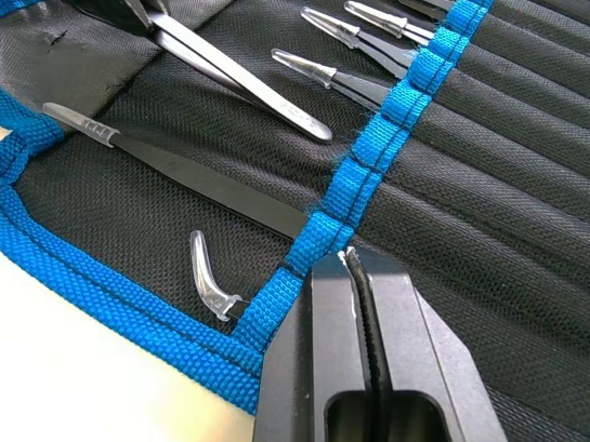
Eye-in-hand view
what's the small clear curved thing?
it looks like a clear plastic cover on the bent tip of a tool.

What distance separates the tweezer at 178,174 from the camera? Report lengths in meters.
0.119 metres.

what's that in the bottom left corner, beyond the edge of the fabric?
a pale, cream-colored surface

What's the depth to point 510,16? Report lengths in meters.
0.167 metres.

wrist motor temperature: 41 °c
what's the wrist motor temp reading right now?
41 °c

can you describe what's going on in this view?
a black fabric tool roll with blue trim is lying open on a pale surface, holding a row of tweezers, some with clear plastic tip covers. a dark gripper reaches in from the bottom of the frame.

